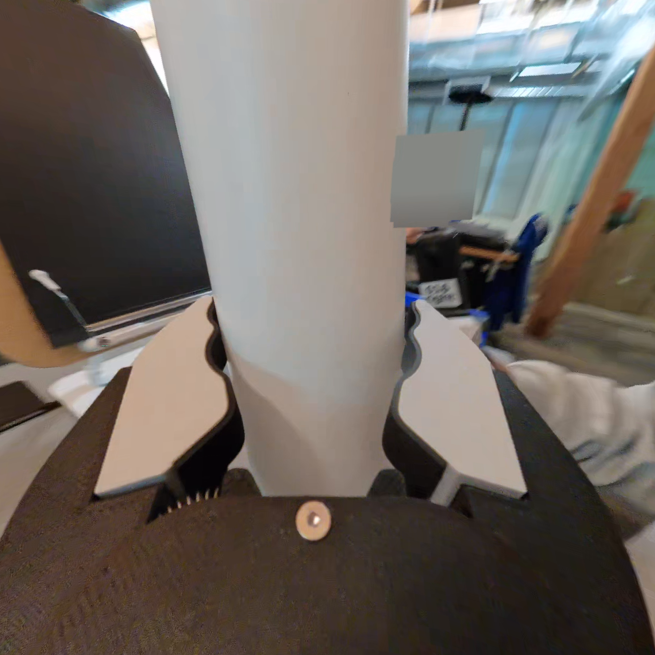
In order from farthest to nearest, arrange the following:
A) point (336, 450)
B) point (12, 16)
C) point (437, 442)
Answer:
1. point (12, 16)
2. point (336, 450)
3. point (437, 442)

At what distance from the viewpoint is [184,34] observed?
0.212 ft

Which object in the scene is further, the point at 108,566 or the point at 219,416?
the point at 219,416

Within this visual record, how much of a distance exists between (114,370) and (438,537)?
0.59m

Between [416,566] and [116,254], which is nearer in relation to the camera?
[416,566]

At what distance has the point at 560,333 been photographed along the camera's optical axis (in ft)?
9.55

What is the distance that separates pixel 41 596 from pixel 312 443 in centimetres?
7.3

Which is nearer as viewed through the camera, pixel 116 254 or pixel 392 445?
pixel 392 445

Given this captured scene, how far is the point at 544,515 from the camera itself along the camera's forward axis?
56mm

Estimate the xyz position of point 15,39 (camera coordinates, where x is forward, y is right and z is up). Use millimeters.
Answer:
(321, -364, 334)

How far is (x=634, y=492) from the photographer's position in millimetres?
329

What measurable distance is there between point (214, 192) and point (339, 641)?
0.306ft

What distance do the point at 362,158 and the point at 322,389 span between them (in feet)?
0.23

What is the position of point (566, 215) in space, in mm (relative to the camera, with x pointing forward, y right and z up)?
(4588, 3639, 1725)

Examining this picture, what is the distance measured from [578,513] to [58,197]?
0.47m

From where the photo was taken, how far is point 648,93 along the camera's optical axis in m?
1.94

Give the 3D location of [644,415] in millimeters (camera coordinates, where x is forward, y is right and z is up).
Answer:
(333, 341, -95)

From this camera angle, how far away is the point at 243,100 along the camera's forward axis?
66 mm

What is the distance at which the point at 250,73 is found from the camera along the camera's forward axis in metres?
0.06

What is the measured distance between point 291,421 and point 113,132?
0.49m

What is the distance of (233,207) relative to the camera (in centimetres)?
7.8

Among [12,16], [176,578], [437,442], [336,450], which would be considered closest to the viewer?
[176,578]

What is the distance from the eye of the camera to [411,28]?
3.77 metres
